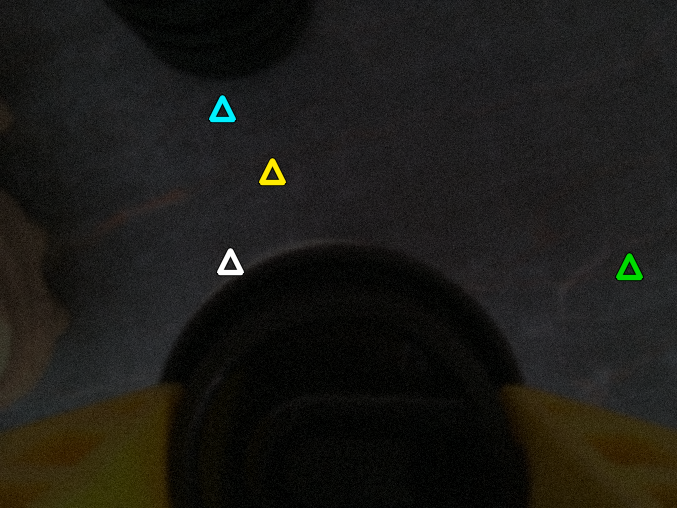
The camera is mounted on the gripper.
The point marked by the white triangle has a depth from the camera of 21.5cm.
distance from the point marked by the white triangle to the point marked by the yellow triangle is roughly 5.1cm
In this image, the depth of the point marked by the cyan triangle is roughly 21.3cm.
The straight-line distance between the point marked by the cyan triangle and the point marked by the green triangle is 22.4cm.
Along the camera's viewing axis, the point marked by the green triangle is 20.8cm out.
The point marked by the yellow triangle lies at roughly 21.3cm from the camera.
